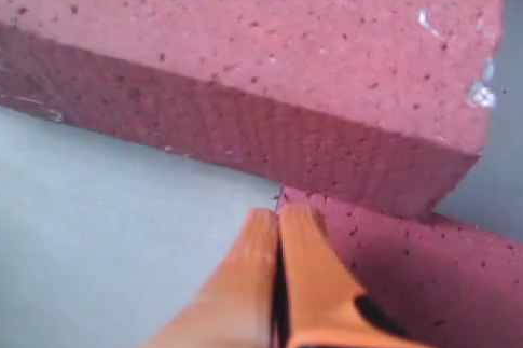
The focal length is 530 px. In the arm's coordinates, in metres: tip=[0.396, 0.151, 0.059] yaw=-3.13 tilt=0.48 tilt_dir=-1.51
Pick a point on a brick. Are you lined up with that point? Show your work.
Brick: at (521, 316)
Spot straight below the gripper: (282, 217)
Error right in the image ≈ 0.066 m
Error up in the image ≈ -0.022 m
Image right, in the arm's axes = (cos(yaw), sin(yaw)) = (cos(-3.13), sin(-3.13)) = (-1.000, -0.012)
Image up, in the arm's axes = (-sin(yaw), cos(yaw)) = (0.012, -1.000)
Move = error right × image right + error up × image up = 0.066 × (-1.000, -0.012) + (-0.022) × (0.012, -1.000) = (-0.066, 0.021) m
New position = tip + move = (0.396, 0.151) + (-0.066, 0.021) = (0.330, 0.172) m
Length of the move = √((-0.066)² + 0.021²) = 0.069 m
Lined up (within 0.02 m)? 0.069 ≥ 0.02, so no
